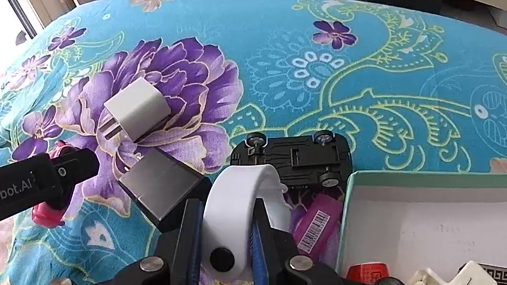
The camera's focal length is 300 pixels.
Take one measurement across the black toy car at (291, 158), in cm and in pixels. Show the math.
Physical span: about 7.5 cm
Opposite edges: (230, 158), (351, 158)
Apparent span = 351 - 230 = 121 px
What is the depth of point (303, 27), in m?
0.276
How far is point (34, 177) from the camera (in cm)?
10.0
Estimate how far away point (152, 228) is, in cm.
18.5
